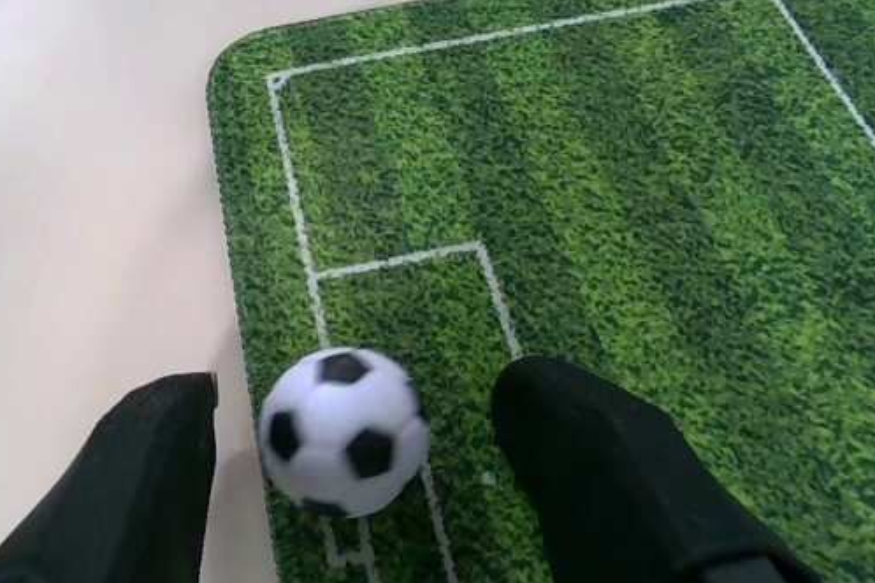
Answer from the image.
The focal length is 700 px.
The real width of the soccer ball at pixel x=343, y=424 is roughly 0.022 meters.
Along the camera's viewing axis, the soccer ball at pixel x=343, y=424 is 0.086 meters out.
